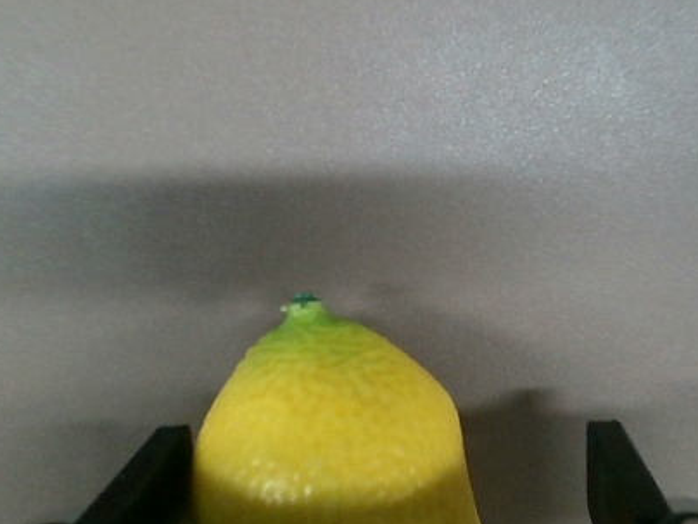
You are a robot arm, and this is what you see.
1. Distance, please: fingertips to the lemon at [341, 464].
4.3 centimetres
